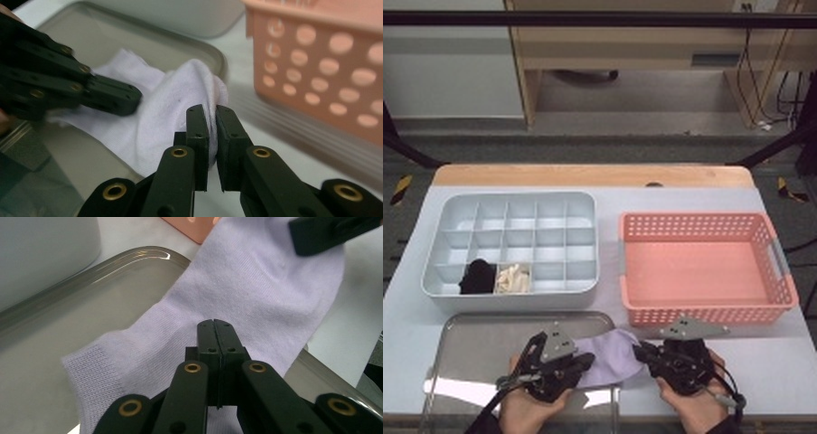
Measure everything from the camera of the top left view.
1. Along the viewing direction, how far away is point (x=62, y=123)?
Roughly 193 mm.
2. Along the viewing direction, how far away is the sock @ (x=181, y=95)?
Roughly 125 mm.
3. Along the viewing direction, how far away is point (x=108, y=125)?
Roughly 173 mm.
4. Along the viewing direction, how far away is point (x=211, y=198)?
Roughly 129 mm.
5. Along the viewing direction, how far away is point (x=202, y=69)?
Roughly 113 mm.
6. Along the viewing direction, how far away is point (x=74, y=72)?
Roughly 146 mm.
